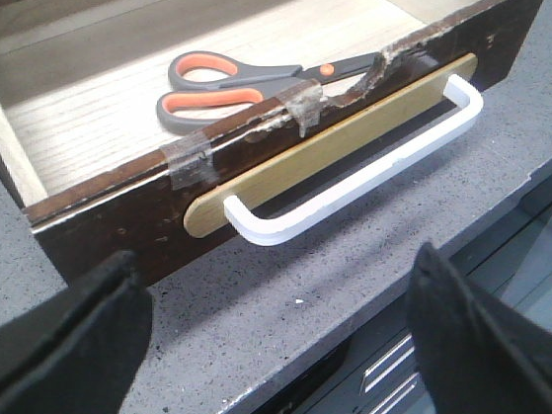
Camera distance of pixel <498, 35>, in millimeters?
Roughly 272 mm.
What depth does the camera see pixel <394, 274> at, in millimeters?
Approximately 365 mm.
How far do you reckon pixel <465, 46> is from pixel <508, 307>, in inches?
Looks like 8 in.
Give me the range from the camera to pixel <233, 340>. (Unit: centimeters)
Approximately 34 cm.
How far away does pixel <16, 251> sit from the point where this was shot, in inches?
The camera is 16 in from pixel <16, 251>.
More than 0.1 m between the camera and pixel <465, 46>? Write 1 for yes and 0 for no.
1
